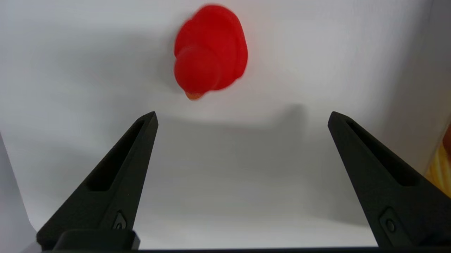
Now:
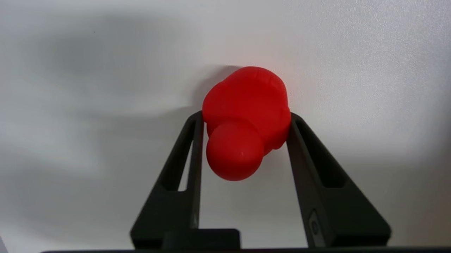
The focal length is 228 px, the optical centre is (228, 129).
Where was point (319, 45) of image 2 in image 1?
out of view
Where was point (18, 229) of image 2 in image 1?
[34, 174]
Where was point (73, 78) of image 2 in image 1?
[90, 26]
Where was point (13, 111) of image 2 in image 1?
[39, 58]
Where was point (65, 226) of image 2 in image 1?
[73, 171]
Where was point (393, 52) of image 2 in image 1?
out of view
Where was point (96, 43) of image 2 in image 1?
out of view
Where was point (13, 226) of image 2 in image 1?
[31, 171]
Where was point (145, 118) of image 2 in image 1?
[146, 62]
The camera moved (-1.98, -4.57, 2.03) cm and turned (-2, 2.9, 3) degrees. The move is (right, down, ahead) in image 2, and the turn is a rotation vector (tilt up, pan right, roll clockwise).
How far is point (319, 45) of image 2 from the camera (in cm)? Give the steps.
Same point in image 1: out of view, so can't triangulate
Depth: about 11.0 cm
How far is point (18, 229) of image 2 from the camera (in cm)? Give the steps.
Same point in image 1: (34, 174)
Lens distortion: small
Without the rotation = (34, 174) rotated by (2, -2.9, -3) degrees = (17, 178)
Disparity in y = 178 - 229 = -51 px
Pixels from centre = 178 - 129 = 49 px
Depth = (focal length * move down - pixels from centre * move ahead) / disparity = (228 * (-4.57) - 49 * 2.03) / (-51) = (-1041.96 - 99.47) / (-51) = -1141.43 / (-51) = 22.4 cm
